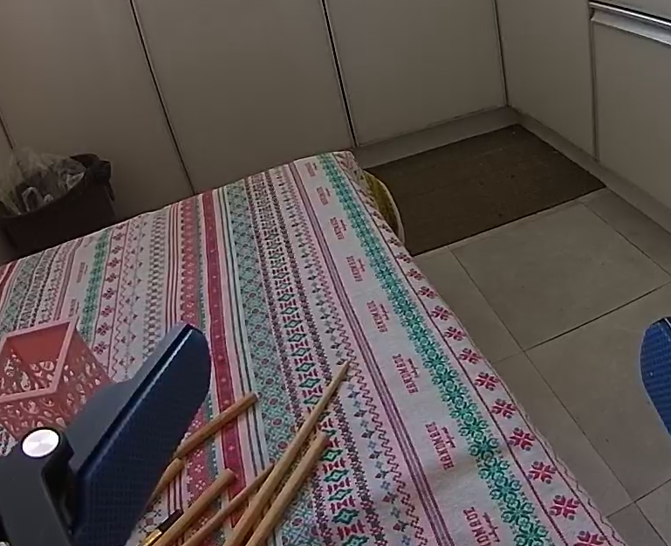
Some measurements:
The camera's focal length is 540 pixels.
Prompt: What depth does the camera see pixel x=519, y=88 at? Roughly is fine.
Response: Approx. 115 cm.

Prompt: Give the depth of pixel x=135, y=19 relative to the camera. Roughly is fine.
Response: Approx. 97 cm.

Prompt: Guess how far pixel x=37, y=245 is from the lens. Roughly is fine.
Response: Approx. 93 cm.

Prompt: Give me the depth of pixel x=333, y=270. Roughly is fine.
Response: Approx. 50 cm.

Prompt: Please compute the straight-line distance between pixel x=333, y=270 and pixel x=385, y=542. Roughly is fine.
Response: Approx. 27 cm.

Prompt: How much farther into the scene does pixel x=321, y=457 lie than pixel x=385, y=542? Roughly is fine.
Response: Approx. 6 cm.

